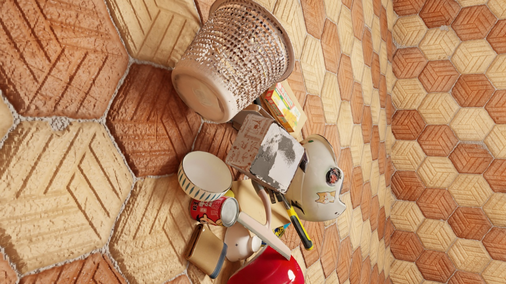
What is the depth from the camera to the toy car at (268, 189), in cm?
106.7
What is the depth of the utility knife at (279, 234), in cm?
114.2
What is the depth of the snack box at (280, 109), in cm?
109.8
